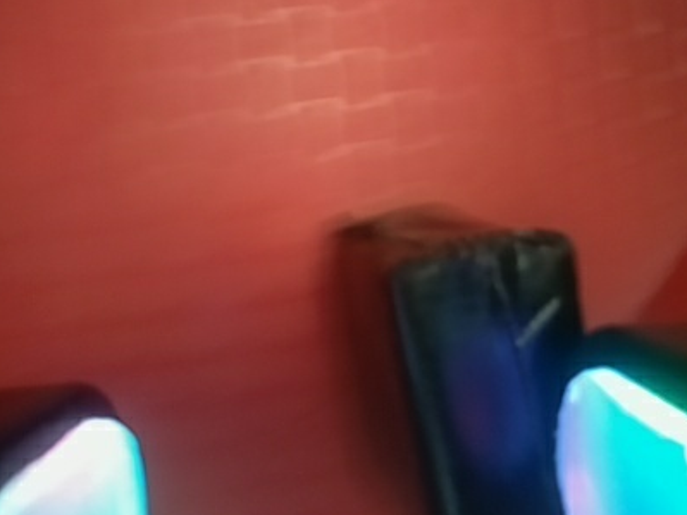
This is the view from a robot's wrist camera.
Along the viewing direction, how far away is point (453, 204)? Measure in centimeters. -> around 11.0 cm
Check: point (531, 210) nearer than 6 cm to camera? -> no
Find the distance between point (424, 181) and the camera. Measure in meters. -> around 0.109 m
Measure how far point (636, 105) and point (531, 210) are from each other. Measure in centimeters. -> around 3.3 cm
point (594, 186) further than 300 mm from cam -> no
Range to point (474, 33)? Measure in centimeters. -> around 10.7 cm
